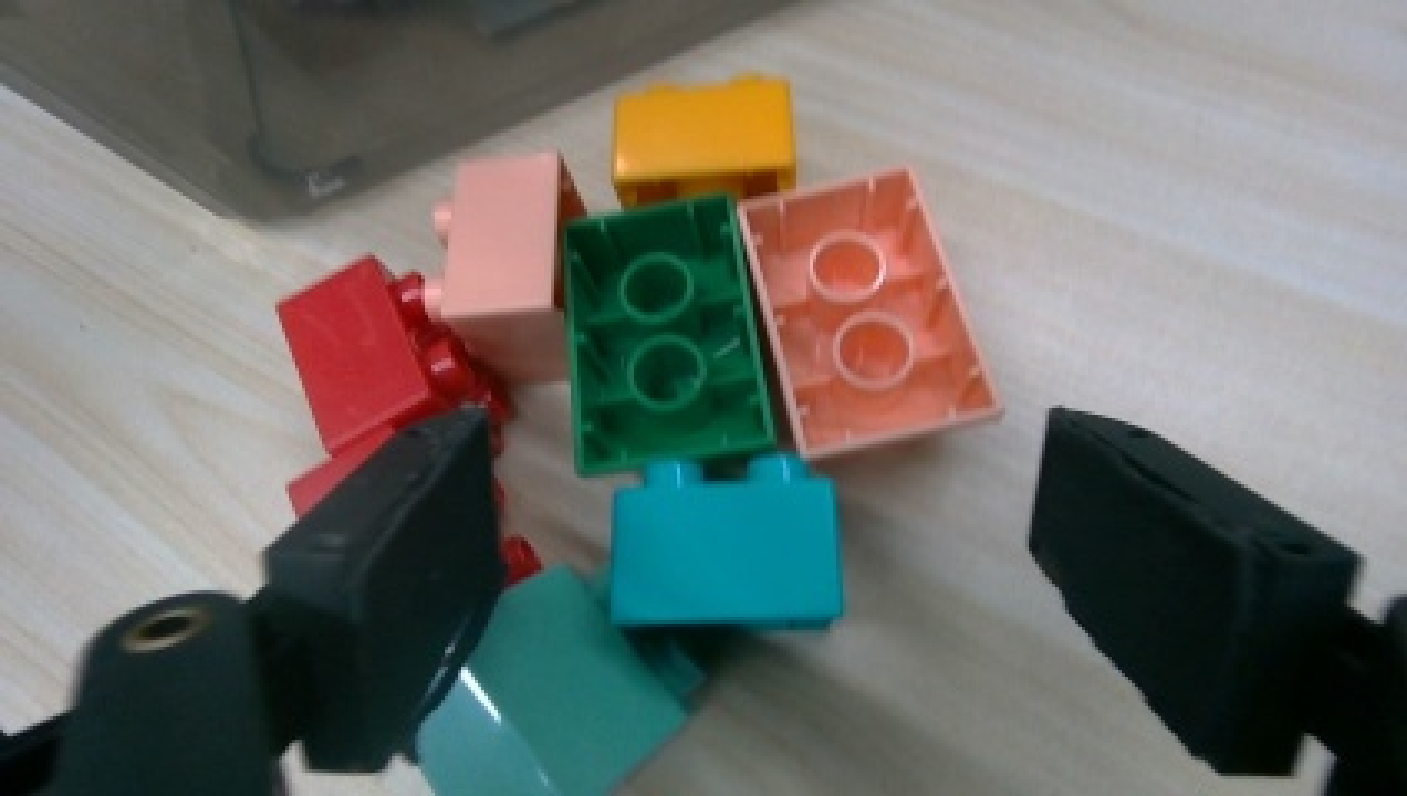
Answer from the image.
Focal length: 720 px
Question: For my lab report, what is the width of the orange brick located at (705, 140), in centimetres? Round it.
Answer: 2 centimetres.

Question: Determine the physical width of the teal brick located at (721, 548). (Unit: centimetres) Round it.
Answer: 2 centimetres.

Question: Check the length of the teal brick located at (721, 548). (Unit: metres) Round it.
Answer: 0.03 metres.

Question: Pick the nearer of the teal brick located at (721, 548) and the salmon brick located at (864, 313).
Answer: The teal brick.

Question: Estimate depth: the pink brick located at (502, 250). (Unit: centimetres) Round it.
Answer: 12 centimetres.

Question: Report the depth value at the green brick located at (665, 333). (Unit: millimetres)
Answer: 125 millimetres.

